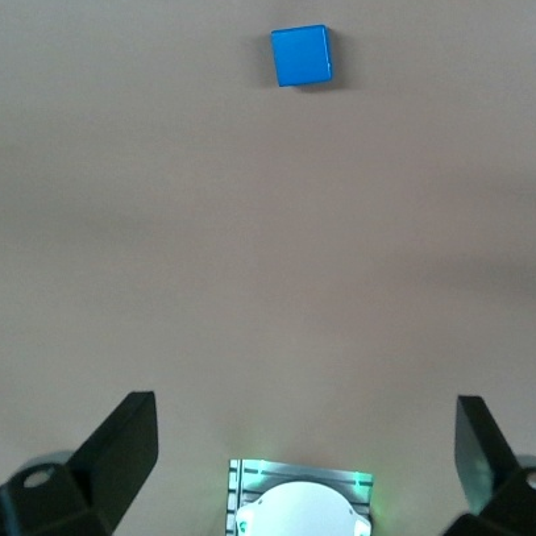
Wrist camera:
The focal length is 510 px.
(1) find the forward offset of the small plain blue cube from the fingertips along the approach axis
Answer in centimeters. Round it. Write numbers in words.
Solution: Thirty-two centimetres.
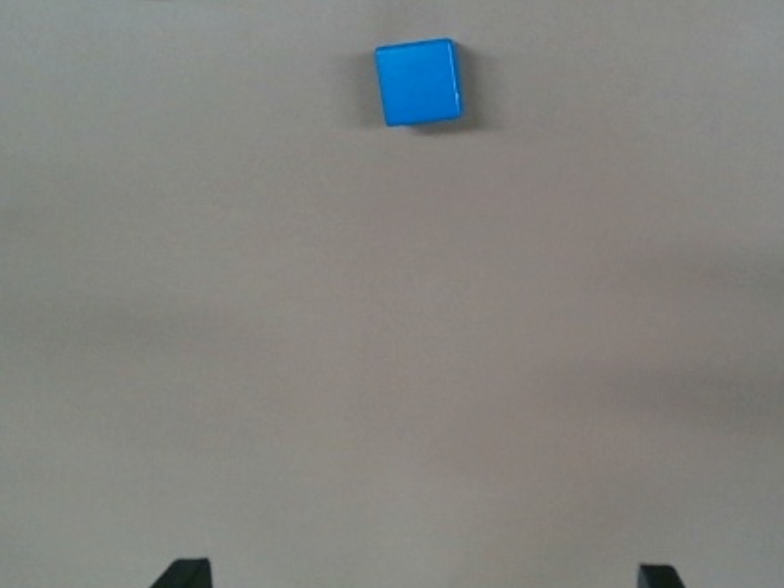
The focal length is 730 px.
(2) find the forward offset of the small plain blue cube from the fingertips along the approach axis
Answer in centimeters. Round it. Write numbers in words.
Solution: Thirty-two centimetres.
